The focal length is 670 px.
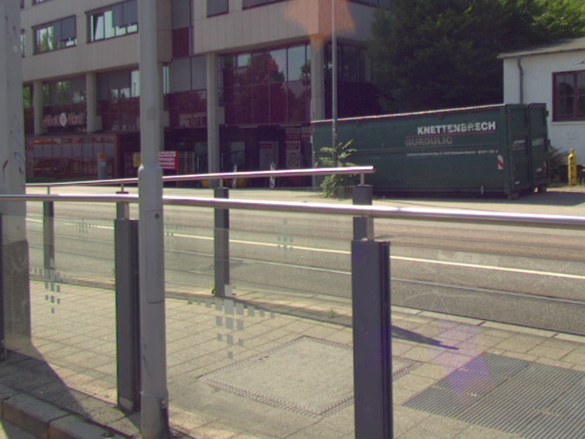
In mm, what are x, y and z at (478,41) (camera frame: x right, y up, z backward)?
(7457, 6905, -26006)

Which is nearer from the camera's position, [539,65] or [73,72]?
[539,65]

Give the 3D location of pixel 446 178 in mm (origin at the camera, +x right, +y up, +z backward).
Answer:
(4365, 1127, -18776)

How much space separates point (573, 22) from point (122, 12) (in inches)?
1191

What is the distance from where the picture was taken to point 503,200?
18.5 m

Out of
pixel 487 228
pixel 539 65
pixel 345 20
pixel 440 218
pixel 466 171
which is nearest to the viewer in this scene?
pixel 487 228

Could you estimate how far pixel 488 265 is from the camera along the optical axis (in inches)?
325

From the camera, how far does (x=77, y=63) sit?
4349 centimetres

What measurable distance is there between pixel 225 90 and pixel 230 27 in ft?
12.2

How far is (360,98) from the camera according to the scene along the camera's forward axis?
33.5m

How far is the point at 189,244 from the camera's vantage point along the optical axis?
10971 millimetres

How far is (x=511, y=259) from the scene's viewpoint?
8592 millimetres

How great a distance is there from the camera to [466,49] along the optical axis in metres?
23.7

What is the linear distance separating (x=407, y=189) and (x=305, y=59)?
59.5 feet

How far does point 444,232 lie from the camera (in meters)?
13.0

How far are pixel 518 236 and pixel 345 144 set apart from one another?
980 cm

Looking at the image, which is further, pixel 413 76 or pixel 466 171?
pixel 413 76

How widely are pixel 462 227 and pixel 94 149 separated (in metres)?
32.0

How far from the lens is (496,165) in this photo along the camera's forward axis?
58.0 feet

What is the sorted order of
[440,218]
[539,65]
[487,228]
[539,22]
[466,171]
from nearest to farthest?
[487,228] → [440,218] → [466,171] → [539,65] → [539,22]

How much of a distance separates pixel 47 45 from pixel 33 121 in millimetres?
5722

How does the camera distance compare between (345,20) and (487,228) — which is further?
(345,20)

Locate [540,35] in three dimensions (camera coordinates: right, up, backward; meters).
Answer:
(9.68, 6.95, -25.26)
